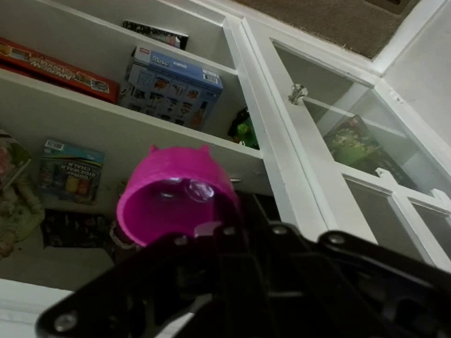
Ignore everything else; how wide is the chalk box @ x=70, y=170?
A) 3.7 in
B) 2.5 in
A
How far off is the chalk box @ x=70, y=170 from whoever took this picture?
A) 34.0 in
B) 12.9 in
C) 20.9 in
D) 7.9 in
C
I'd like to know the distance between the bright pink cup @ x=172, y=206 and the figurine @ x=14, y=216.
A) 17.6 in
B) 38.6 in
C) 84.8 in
A
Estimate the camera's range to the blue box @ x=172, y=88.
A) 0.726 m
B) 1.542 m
A
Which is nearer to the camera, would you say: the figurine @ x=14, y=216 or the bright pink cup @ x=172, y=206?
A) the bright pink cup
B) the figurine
A
